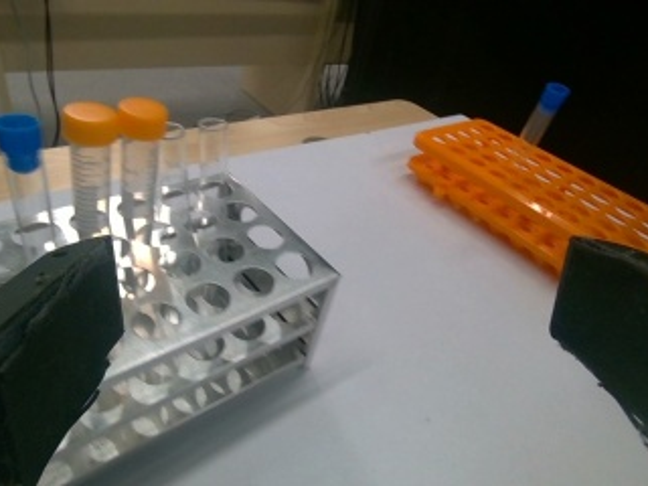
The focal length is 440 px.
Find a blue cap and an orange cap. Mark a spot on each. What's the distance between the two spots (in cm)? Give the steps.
Blue cap: pixel (17, 126), depth ≈ 16.6 cm
Orange cap: pixel (142, 114), depth ≈ 18.4 cm
Gap across the image ≈ 4.3 cm
Depth gap = 18.4 − 16.6 = 1.8 cm
Straight-line distance = √(gap across the image² + depth gap²) = √(4.3² + 1.8²) = 4.7 cm
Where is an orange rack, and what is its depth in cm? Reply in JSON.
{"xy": [541, 203], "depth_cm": 36.3}
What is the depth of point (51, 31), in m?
1.280
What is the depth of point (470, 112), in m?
1.294
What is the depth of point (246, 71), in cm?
223.6
